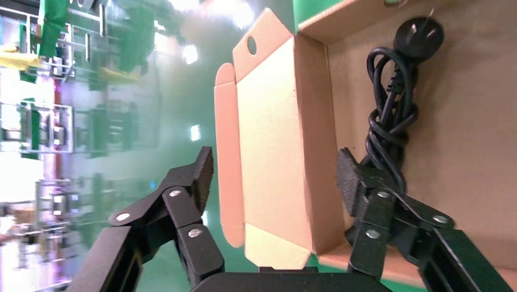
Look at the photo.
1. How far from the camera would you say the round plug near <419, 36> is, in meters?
The depth is 0.218 m.
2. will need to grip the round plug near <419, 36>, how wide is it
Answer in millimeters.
The round plug near <419, 36>: about 37 mm.
